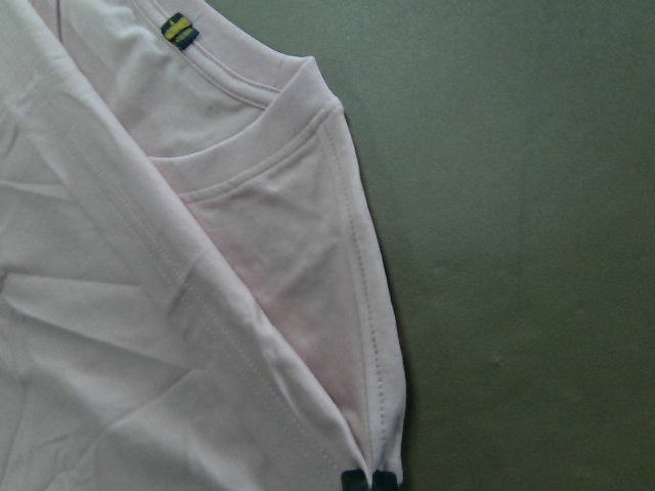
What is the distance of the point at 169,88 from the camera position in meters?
0.204

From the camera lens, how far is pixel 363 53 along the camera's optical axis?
17.9 centimetres

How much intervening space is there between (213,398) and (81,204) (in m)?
0.105

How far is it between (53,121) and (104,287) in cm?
8.5

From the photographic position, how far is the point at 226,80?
196 mm

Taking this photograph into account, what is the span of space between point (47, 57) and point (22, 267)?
3.96 inches

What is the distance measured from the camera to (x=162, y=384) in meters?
0.187

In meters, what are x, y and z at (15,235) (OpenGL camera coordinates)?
(-0.145, 0.004, -0.219)

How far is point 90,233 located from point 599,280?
0.198 meters

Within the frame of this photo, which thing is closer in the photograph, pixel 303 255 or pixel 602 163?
pixel 602 163

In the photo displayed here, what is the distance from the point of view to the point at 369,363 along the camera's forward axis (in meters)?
0.163

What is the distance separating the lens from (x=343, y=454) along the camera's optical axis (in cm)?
15.8

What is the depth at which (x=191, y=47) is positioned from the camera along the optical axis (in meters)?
0.203

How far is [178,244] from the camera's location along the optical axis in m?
0.191

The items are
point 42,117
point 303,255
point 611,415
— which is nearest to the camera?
point 611,415

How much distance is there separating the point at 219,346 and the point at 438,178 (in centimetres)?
10.2

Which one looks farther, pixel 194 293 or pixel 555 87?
pixel 194 293

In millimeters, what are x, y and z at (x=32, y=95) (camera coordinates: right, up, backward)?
(-142, 71, -226)

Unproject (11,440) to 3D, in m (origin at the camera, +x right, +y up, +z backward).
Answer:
(-0.139, -0.086, -0.207)

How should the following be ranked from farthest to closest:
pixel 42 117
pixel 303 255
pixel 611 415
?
pixel 42 117 > pixel 303 255 > pixel 611 415

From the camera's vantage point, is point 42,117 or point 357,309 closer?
point 357,309

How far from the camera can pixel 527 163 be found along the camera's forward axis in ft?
0.516
